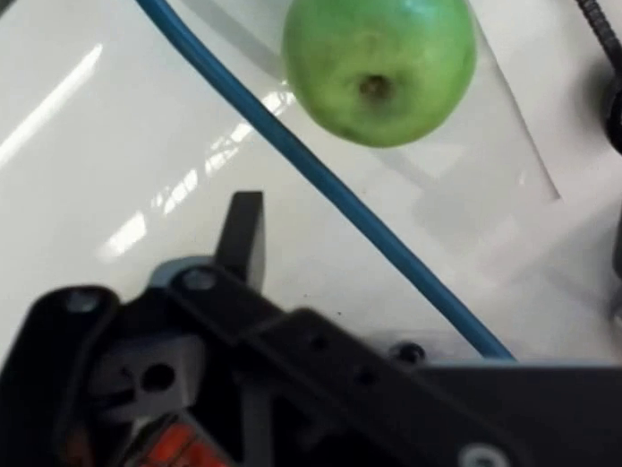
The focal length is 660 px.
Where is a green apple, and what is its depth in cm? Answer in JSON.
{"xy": [379, 47], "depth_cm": 21.5}
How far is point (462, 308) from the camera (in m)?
0.25
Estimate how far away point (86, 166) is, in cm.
29.5
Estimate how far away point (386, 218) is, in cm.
33.0
